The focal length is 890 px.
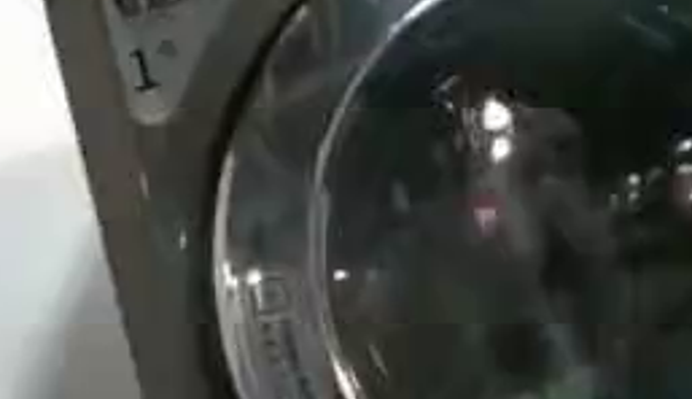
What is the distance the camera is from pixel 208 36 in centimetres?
64.6

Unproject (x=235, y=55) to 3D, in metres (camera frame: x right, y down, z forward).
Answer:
(-0.079, -0.103, 0.647)

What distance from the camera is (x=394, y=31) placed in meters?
0.651

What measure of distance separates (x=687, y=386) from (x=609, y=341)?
73 millimetres

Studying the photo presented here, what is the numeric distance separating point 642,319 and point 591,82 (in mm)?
193

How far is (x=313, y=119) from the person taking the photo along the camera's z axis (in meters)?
0.634

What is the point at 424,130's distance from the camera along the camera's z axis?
0.697 m

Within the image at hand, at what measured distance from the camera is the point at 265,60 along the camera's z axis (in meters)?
0.642

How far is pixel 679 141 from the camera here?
71.6 cm

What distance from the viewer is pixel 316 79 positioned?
2.093 ft

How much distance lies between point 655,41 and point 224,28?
0.332 metres

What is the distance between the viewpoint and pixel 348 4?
645 mm

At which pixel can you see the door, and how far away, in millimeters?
(582,206), 709 millimeters

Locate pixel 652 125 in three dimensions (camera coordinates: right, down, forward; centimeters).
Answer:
(25.0, -6.0, 71.7)

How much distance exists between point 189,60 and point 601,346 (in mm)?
383
